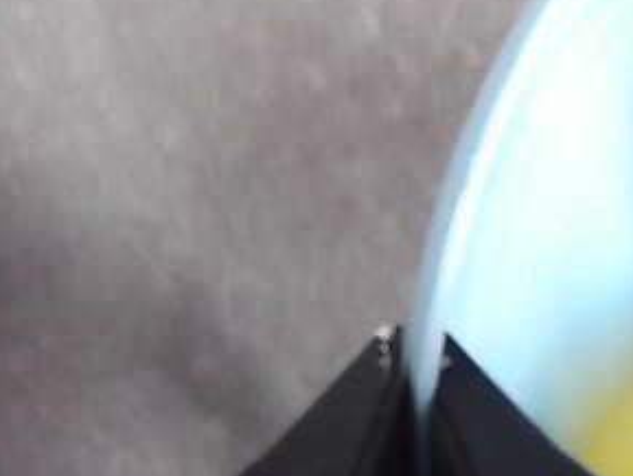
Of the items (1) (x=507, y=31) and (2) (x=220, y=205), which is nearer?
(2) (x=220, y=205)

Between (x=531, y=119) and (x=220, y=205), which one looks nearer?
(x=531, y=119)

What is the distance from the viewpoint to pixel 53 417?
311 millimetres

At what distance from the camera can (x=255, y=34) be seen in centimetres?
40.1

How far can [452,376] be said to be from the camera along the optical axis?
0.115 metres

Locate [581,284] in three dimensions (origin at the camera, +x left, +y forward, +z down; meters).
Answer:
(-0.043, 0.159, 0.008)

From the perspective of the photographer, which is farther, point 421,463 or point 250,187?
point 250,187

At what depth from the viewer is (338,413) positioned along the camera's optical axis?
107 millimetres

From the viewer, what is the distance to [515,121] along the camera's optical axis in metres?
0.143

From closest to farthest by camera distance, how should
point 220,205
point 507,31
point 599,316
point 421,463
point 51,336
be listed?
point 421,463
point 599,316
point 51,336
point 220,205
point 507,31

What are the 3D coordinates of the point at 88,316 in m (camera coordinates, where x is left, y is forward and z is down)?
(0.072, 0.327, 0.025)

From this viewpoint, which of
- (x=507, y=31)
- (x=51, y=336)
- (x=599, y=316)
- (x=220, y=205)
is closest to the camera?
(x=599, y=316)

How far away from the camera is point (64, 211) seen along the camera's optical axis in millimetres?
342

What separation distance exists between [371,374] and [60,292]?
229 millimetres

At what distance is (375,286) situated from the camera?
362 mm

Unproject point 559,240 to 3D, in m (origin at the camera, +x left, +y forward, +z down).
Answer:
(-0.038, 0.155, 0.000)

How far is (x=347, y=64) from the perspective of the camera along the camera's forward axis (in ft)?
1.333

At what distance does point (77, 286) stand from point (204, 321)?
0.137ft

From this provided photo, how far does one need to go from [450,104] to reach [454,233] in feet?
0.970

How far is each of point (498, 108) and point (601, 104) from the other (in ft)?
0.100

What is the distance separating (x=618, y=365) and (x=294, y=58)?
26.1cm

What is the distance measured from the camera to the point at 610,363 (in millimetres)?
164

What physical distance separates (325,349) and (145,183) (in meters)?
0.086
